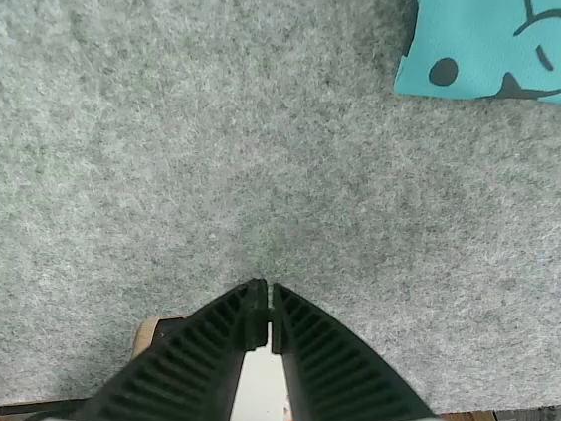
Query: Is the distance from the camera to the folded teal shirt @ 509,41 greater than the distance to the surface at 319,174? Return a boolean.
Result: false
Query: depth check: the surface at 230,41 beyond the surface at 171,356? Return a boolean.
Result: true
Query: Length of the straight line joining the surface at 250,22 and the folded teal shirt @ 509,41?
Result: 9cm
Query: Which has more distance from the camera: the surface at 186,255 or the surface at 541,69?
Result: the surface at 186,255
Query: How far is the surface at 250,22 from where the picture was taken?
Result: 17cm
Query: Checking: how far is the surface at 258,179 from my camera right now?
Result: 20cm
